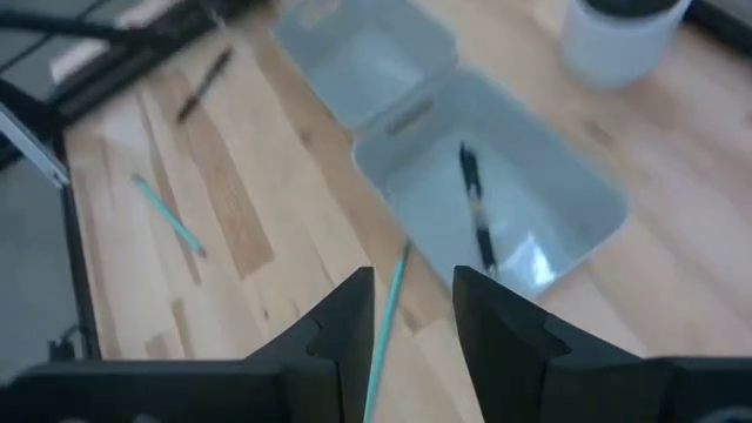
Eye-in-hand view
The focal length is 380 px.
**Question:** Is the tool tip left of the pencil near (181, 229)? Write 1 for yes and 0 for no.
**Answer:** 0

**Question:** if the hand moves 230 mm straight ahead, does it still fall short of the pencil near (181, 229)
Write 1 for yes and 0 for no.
**Answer:** 1

